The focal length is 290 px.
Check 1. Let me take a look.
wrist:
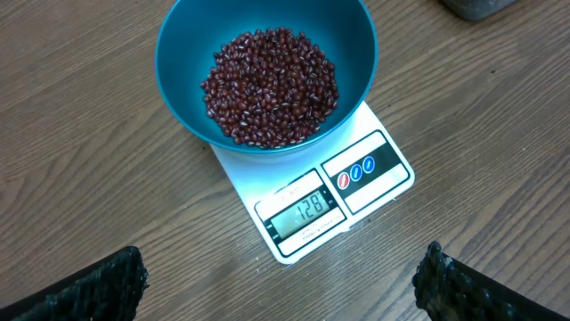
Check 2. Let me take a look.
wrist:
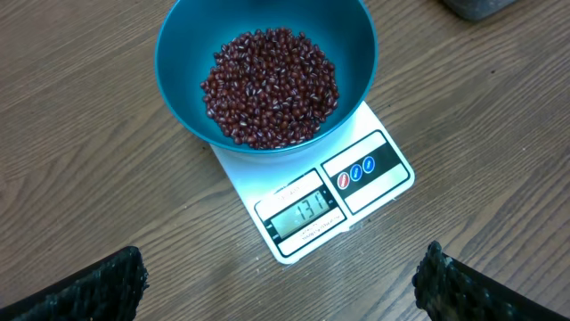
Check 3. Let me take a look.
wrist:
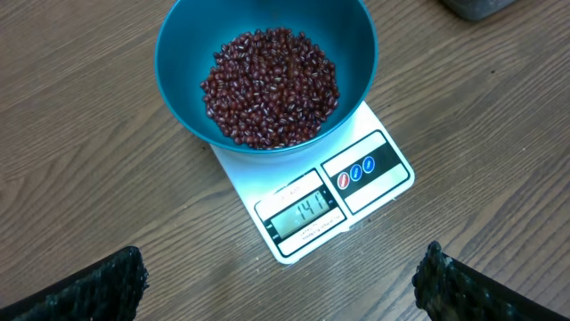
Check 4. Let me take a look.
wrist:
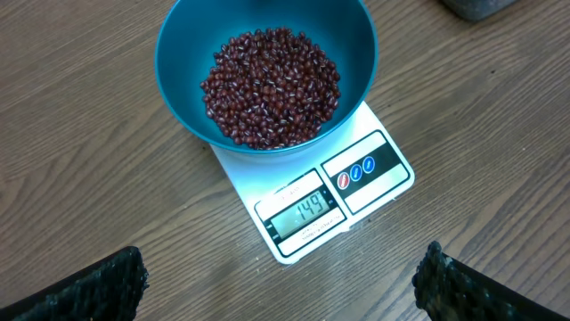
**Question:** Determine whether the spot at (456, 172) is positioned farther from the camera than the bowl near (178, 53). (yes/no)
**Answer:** Yes.

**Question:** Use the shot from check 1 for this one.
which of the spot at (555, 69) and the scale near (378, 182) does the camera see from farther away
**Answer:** Of the spot at (555, 69) and the scale near (378, 182), the one with the larger depth is the spot at (555, 69).

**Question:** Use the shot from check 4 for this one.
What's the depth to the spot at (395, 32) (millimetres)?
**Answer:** Along the camera's viewing axis, the spot at (395, 32) is 333 millimetres out.

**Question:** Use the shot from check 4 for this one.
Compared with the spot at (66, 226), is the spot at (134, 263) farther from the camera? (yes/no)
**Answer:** No.

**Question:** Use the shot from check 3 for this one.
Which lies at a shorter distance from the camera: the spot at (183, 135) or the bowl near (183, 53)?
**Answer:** Depth-wise, of the spot at (183, 135) and the bowl near (183, 53), the nearer is the bowl near (183, 53).

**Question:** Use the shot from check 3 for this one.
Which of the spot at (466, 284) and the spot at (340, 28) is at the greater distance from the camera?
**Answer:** Between the spot at (340, 28) and the spot at (466, 284), the one that lies farther from the camera is the spot at (340, 28).

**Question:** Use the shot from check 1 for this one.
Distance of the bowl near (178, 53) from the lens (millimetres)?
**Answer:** The bowl near (178, 53) lies at roughly 240 millimetres from the camera.

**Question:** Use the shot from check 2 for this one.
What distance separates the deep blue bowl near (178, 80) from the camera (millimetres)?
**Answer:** Along the camera's viewing axis, the deep blue bowl near (178, 80) is 239 millimetres out.

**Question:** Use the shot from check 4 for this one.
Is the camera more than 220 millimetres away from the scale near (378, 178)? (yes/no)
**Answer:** Yes.

